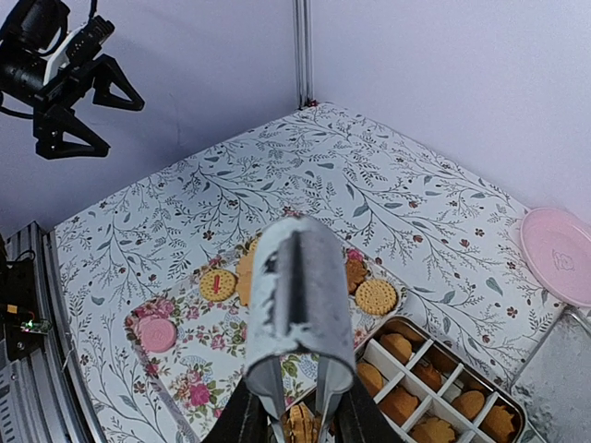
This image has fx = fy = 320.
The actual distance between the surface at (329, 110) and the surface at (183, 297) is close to 56.3 cm.
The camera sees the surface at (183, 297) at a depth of 37.3 cm.
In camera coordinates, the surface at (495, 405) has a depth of 22.1 cm.
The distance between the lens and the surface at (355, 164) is 56.4 cm.
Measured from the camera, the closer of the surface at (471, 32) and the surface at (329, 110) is the surface at (471, 32).
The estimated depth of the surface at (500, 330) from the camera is 31.3 cm.
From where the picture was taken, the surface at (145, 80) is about 53.0 cm away.
